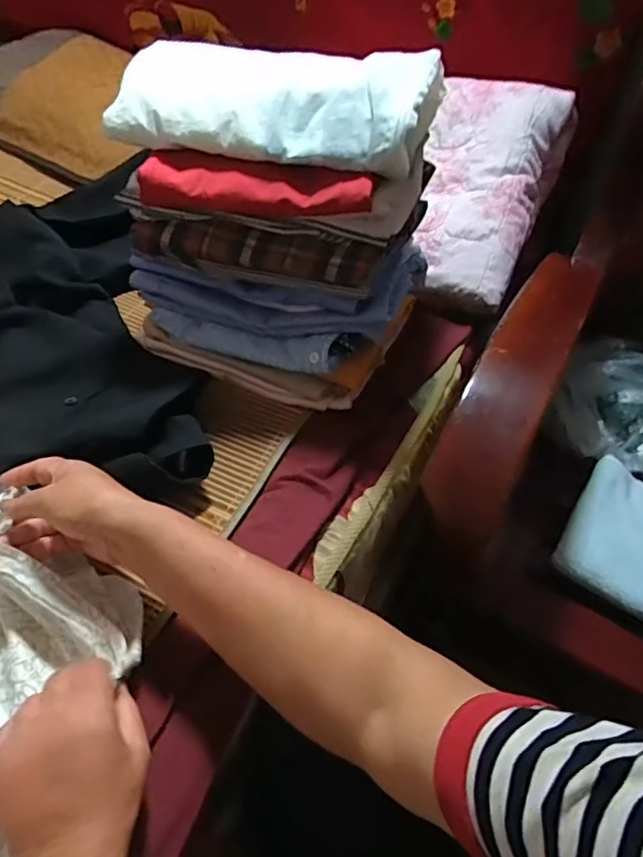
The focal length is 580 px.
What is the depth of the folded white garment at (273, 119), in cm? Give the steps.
Opposite edges: (105, 110), (433, 121)
Real size ≈ 31.4 cm
Apparent size = √((433 - 105)² + (121 - 110)²) = 328 px
Depth = focal length · real size / apparent size = 580 · 31.4 / 328 = 55.5 cm
